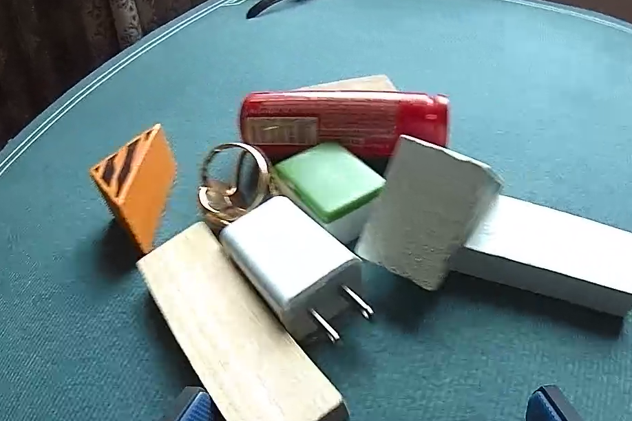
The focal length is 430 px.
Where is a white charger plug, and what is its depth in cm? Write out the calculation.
Pixel: (301, 270)
Edges: (264, 298), (337, 240)
Size in the image = √((337 - 264)² + (298 - 240)²) = 93 px
Real size ≈ 2.9 cm
Distance = focal length × real size / size in the image = 430 × 2.9 / 93 = 13.4 cm
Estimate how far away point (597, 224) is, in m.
0.143
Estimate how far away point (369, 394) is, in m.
0.124
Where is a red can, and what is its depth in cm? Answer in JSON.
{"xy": [363, 122], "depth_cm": 16.5}
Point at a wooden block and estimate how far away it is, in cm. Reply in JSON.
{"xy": [275, 397], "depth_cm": 10.9}
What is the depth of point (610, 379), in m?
0.123
